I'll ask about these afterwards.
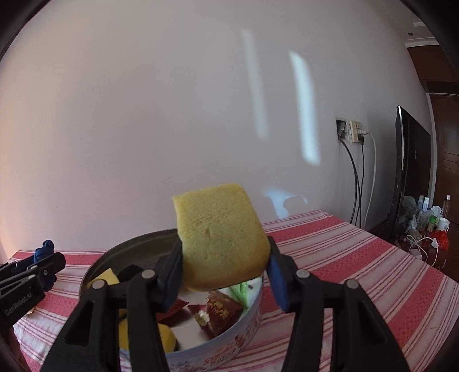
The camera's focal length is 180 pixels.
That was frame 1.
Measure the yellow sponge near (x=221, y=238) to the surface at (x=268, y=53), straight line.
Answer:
527 mm
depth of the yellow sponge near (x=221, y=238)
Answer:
99 mm
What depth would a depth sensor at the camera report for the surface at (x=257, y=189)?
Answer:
453 mm
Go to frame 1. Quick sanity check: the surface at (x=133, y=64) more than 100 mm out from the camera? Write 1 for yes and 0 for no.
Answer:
1
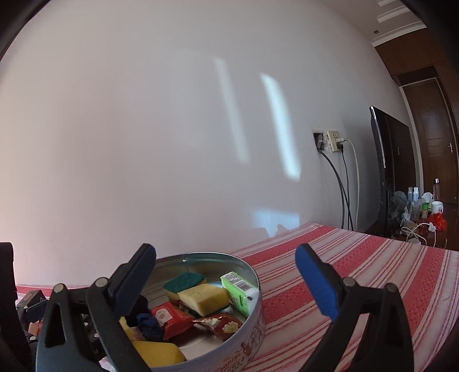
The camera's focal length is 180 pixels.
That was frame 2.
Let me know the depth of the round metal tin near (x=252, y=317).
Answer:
136 mm
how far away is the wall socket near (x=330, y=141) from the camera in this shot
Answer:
572 mm
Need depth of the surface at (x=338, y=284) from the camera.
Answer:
60 mm
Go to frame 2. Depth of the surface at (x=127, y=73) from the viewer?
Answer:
350 mm
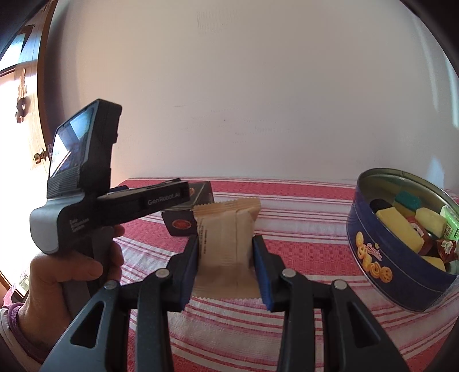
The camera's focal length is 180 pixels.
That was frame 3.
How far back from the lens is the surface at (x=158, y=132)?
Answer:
427 mm
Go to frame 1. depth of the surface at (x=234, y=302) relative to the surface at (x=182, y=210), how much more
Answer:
83 mm
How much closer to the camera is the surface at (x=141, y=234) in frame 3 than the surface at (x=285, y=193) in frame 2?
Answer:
258 mm
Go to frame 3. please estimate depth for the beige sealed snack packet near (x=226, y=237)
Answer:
104 mm
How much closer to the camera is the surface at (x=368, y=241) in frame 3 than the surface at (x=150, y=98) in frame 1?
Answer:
197 mm
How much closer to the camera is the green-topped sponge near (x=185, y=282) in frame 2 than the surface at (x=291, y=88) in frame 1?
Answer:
133 mm
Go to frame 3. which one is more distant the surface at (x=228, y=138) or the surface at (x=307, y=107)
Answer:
the surface at (x=228, y=138)
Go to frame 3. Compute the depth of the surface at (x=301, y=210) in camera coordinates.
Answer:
256 mm
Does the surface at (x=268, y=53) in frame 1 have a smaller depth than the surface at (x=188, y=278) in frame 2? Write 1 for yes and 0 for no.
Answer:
0
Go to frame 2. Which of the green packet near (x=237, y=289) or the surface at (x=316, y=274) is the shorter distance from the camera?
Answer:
the surface at (x=316, y=274)
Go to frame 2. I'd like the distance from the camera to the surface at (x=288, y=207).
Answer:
515 mm
